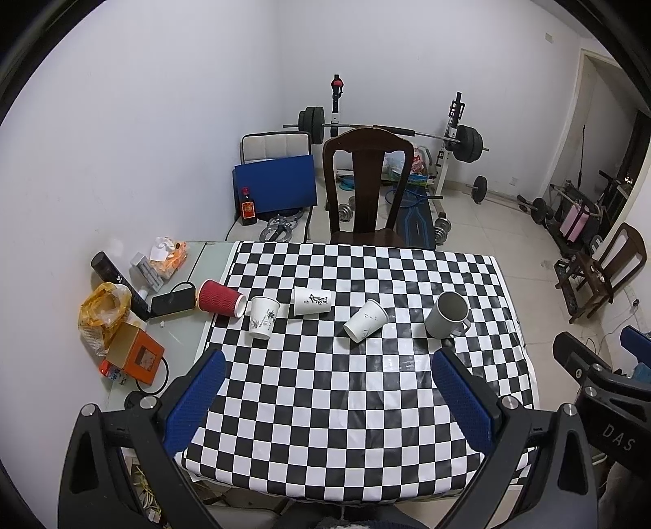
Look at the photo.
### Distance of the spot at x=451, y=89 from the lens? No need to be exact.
The camera is 1.5 m from the spot at x=451, y=89.

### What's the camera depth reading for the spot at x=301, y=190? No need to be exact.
That's 1.3 m.

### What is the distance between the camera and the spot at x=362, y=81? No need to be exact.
Roughly 1.6 m from the viewpoint.

